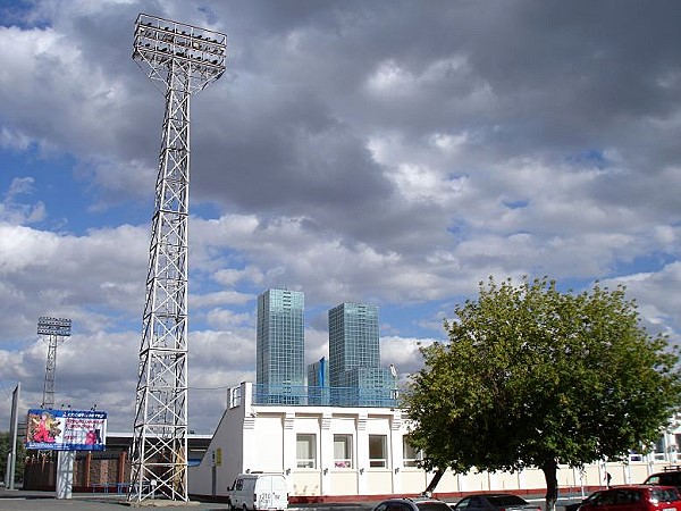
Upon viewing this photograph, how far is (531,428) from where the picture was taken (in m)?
26.8

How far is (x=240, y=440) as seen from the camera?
4516 centimetres

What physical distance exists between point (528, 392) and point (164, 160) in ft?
105

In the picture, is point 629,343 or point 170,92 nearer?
point 629,343

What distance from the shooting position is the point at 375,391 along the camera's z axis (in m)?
49.5

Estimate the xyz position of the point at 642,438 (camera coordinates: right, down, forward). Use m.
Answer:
(11.01, 6.67, 27.02)

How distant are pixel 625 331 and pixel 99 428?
4226 cm

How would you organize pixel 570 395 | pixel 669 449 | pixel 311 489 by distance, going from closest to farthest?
pixel 570 395, pixel 311 489, pixel 669 449

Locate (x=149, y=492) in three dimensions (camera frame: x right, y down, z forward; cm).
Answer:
(-1243, 1538, 4822)

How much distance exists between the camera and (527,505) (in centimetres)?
2411

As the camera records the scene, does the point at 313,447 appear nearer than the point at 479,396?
No

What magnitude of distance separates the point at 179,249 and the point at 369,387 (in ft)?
50.4

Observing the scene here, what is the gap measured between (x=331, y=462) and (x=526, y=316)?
72.6 feet

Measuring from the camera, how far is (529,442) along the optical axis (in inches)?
1050

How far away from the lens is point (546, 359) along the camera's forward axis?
27.4 m

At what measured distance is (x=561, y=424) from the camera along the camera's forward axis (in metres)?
26.3

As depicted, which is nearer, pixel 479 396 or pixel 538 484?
pixel 479 396

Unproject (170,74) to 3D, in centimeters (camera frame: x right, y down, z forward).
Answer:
(-1180, -1259, 5159)

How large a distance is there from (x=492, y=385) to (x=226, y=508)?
20712mm

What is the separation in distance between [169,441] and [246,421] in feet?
18.4

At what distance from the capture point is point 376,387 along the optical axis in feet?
162

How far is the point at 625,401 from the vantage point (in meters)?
26.8

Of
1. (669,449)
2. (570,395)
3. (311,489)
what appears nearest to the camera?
(570,395)
